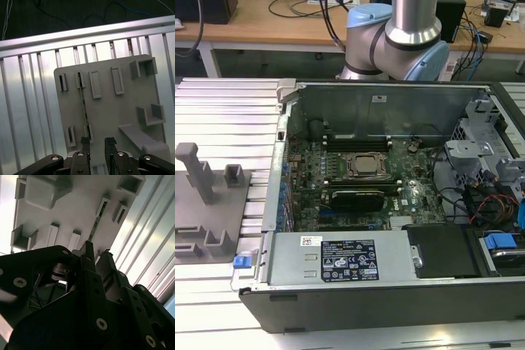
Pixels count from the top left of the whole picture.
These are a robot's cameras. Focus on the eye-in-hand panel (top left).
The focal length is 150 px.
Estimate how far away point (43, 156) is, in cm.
31.6
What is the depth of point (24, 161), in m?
0.315
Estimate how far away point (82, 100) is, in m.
0.312
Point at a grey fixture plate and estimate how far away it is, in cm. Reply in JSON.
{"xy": [119, 111], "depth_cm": 31.5}
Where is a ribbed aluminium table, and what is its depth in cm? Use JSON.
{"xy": [13, 118], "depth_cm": 31.6}
